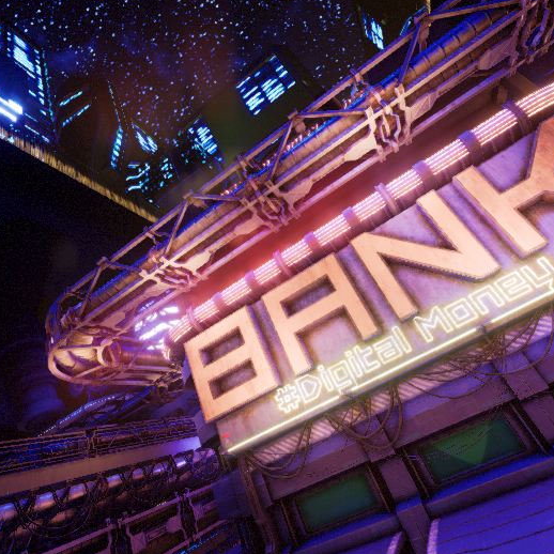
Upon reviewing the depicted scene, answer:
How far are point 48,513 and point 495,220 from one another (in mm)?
20342

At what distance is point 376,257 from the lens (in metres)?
12.1

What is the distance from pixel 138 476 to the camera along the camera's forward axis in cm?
1850

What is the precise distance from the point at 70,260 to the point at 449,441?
79725 mm

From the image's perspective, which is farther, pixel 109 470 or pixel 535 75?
pixel 535 75

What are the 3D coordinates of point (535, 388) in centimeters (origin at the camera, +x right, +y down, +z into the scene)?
(770, 333, 1073)

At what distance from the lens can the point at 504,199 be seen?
35.9ft

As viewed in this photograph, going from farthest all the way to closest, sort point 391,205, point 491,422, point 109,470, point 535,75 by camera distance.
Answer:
1. point 535,75
2. point 109,470
3. point 391,205
4. point 491,422

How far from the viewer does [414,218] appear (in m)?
12.6

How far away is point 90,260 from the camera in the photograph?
246 ft

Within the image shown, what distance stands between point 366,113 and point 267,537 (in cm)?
1515

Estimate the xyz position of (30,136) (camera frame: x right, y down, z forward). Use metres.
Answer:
(-50.22, -28.66, 66.50)

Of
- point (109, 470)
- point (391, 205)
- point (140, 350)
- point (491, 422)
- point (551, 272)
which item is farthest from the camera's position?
point (140, 350)

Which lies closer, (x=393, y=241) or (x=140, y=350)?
(x=393, y=241)

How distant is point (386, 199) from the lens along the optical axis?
44.2 ft

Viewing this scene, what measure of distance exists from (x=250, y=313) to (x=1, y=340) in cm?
5751

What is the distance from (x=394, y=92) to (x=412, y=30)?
2.25 m

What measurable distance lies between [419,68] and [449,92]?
7036 millimetres

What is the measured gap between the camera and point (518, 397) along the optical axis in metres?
10.8

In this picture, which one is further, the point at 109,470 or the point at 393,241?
the point at 109,470

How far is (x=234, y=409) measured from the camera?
1294 cm

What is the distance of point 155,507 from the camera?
1939 centimetres

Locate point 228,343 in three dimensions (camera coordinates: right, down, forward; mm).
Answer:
(-2086, 2804, 14480)
